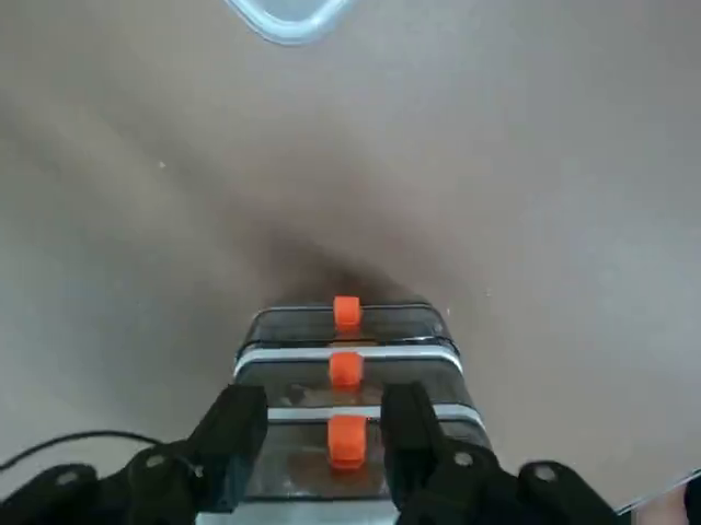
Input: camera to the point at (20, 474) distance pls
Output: Looking through the camera, the point at (20, 474) is about 35.4 centimetres away.
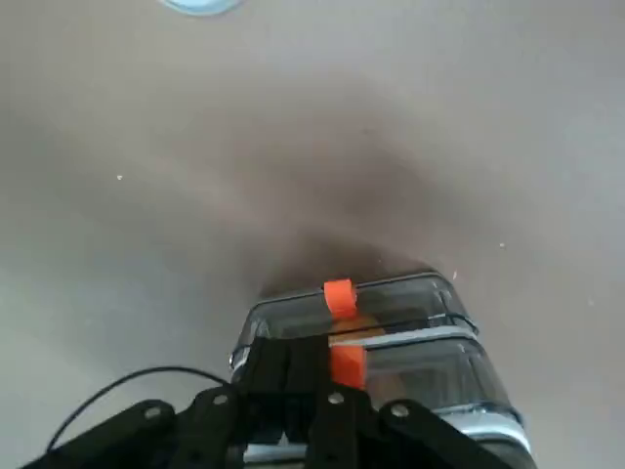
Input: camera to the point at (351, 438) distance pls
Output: Looking through the camera, the point at (351, 438) is about 8.5 centimetres away.
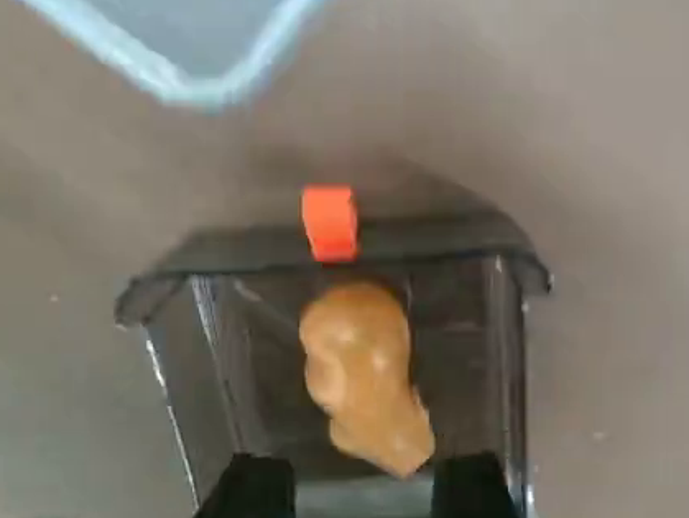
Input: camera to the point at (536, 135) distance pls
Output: Looking through the camera, the point at (536, 135) is about 20.6 centimetres away.
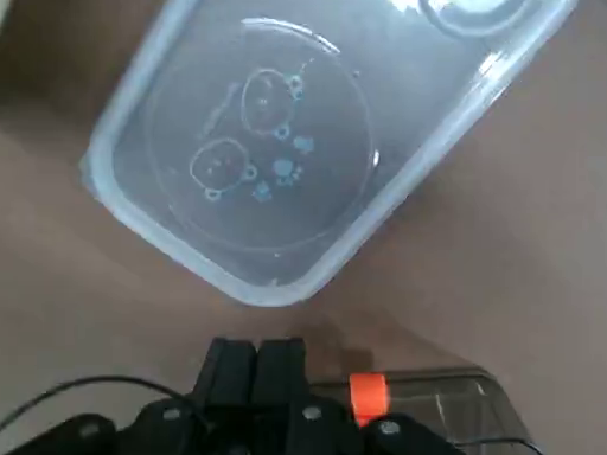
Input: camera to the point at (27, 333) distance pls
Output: Looking through the camera, the point at (27, 333) is about 22.4 centimetres away.
